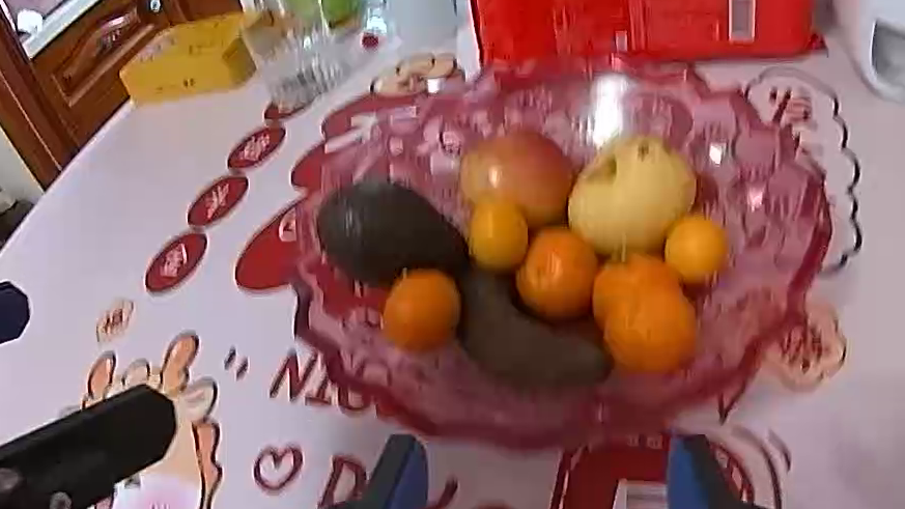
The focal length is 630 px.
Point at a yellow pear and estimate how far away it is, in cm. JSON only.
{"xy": [630, 195], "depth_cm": 31.9}
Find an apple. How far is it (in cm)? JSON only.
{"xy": [516, 174], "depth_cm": 33.9}
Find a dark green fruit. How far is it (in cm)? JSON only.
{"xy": [525, 345], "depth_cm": 28.2}
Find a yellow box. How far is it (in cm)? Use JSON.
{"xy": [188, 71], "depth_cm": 58.3}
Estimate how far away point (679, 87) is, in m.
0.371
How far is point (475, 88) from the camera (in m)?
0.397
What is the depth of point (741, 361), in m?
0.236
